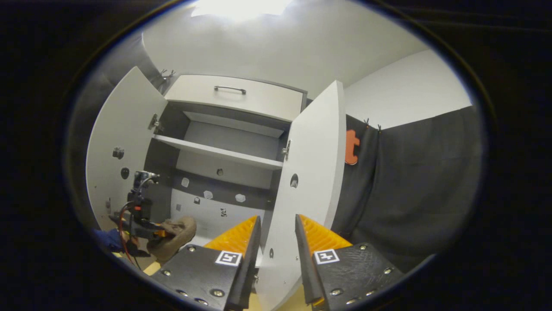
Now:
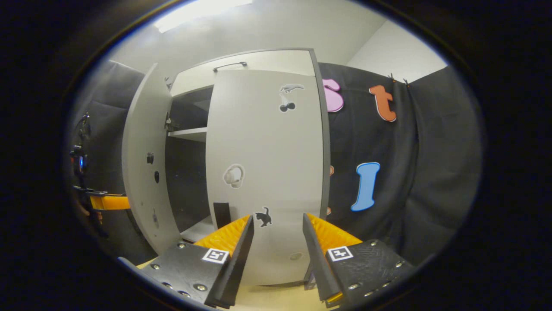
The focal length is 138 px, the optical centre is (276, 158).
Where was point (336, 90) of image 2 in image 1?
hidden
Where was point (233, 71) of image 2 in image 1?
[233, 96]
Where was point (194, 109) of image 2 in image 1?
[180, 115]
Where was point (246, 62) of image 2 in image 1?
[245, 91]
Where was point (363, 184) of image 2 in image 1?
hidden
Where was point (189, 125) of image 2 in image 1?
[172, 131]
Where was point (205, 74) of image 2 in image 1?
[204, 88]
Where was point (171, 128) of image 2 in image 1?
[156, 130]
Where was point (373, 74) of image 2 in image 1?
[351, 118]
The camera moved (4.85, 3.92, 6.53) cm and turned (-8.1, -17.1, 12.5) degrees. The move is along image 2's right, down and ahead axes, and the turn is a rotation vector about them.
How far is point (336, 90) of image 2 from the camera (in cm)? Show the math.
Match in image 1: hidden, so can't triangulate
Depth ≈ 62.1 cm
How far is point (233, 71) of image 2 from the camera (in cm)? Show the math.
Match in image 1: (233, 96)
Lens distortion: too large to triangulate
Depth ≈ 30.4 cm
